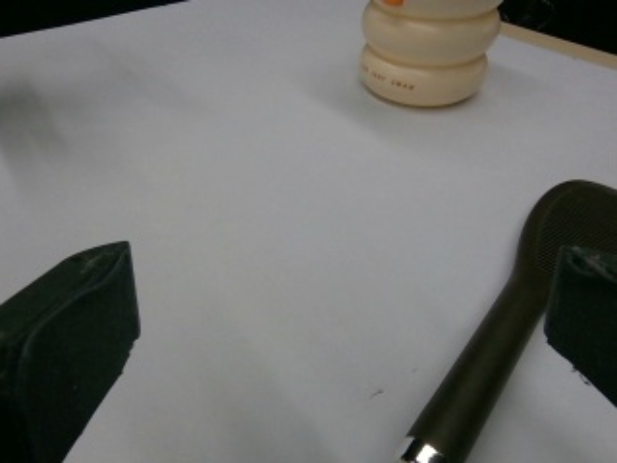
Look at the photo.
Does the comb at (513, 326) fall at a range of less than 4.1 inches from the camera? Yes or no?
no

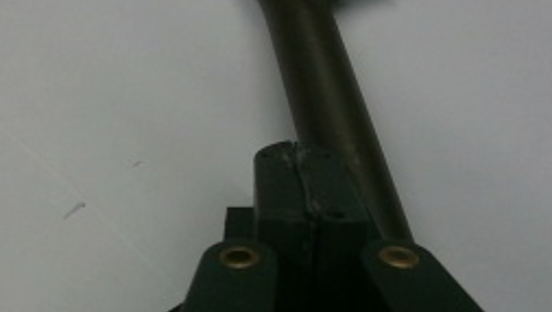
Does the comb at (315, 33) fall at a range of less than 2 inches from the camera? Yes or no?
no

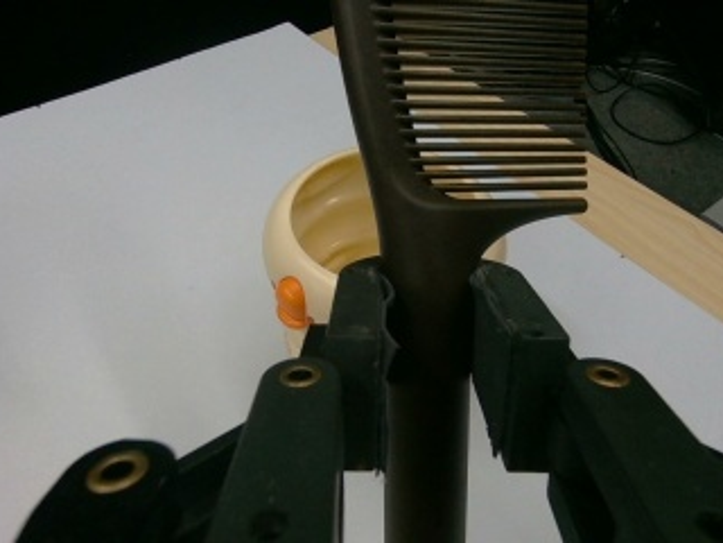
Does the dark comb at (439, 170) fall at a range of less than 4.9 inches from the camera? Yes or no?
yes

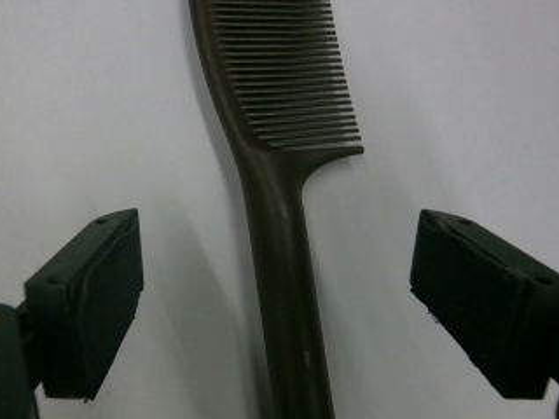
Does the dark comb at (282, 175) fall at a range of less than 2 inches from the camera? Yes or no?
no

